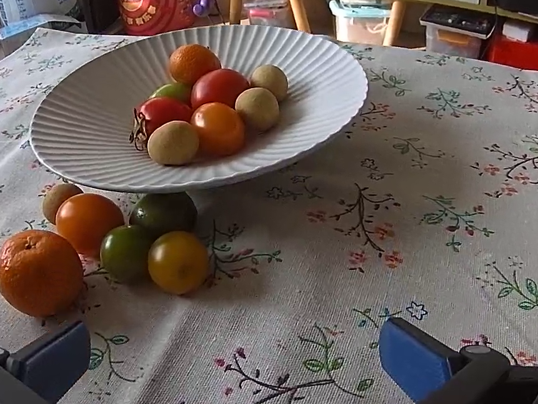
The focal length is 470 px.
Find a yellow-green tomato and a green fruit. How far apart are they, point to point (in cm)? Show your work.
Yellow-green tomato: pixel (177, 257), depth ≈ 19.8 cm
Green fruit: pixel (125, 248), depth ≈ 20.8 cm
Gap across the image ≈ 2.5 cm
Depth gap = 20.8 − 19.8 = 1.0 cm
Total distance = √(gap across the image² + depth gap²) = √(2.5² + 1.0²) = 2.7 cm
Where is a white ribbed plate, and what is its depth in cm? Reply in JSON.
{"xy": [80, 129], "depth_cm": 28.0}
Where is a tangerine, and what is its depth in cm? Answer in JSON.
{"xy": [38, 271], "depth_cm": 19.1}
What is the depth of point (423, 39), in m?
1.09
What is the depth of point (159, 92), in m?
0.30
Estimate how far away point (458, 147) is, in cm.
26.8
